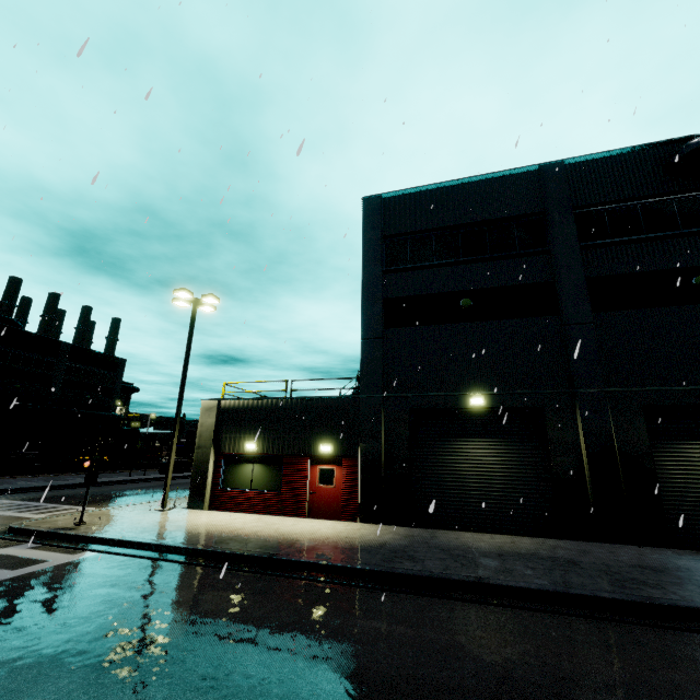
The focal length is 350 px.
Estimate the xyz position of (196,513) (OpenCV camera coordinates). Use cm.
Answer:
(-645, 686, 1468)

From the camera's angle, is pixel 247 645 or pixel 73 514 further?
pixel 73 514

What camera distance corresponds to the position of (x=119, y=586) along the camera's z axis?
750 centimetres

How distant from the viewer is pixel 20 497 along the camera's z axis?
2002cm

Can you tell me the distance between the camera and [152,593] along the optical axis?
7.20 meters

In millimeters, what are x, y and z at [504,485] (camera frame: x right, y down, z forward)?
(5700, 4975, 12891)

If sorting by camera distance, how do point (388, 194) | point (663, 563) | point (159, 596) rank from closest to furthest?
point (159, 596), point (663, 563), point (388, 194)

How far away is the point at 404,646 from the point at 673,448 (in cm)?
1195

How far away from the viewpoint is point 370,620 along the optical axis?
623 centimetres

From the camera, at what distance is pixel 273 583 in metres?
7.88

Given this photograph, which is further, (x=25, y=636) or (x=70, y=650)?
(x=25, y=636)

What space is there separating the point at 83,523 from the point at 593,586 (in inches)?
584

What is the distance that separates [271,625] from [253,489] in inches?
390

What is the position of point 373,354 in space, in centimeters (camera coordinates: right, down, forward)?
(102, 21, 1517)

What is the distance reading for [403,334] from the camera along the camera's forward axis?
15266mm

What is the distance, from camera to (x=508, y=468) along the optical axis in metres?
13.0

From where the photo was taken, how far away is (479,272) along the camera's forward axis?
15.0 metres

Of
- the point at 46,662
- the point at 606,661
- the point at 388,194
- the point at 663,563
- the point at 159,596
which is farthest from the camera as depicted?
the point at 388,194

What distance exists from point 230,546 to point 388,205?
51.3ft

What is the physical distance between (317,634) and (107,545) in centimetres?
809

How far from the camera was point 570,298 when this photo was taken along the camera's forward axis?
13.5 meters

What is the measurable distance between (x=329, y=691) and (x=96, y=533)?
33.1 ft

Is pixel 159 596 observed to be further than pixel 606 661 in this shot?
Yes
